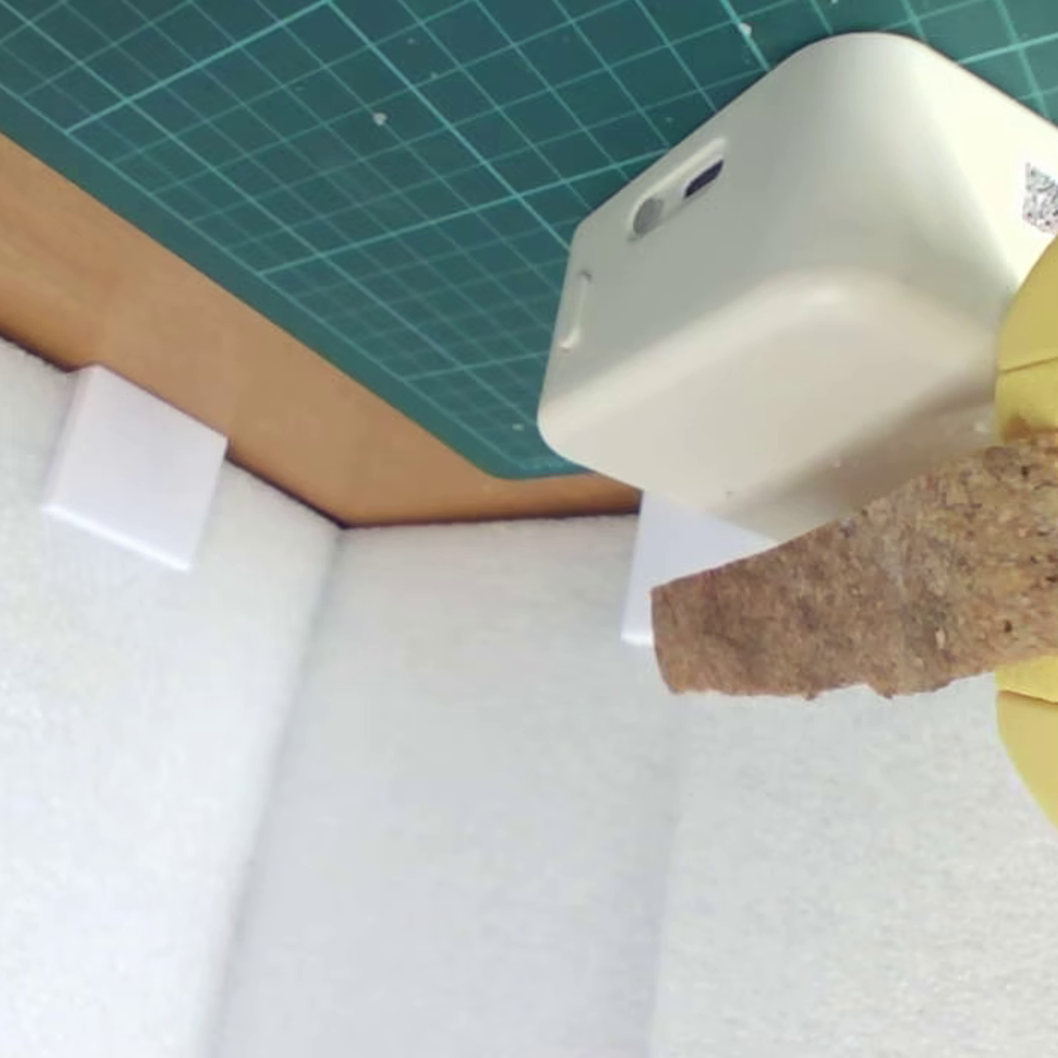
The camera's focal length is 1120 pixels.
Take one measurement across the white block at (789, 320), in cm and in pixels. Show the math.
Actual size ≈ 11.9 cm
Opposite edges: (674, 502), (953, 61)
Size in pixels = √((953 − 674)² + (502 − 61)²) = 522 px
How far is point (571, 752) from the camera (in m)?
0.462
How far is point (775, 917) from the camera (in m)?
0.384
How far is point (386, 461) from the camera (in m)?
0.505
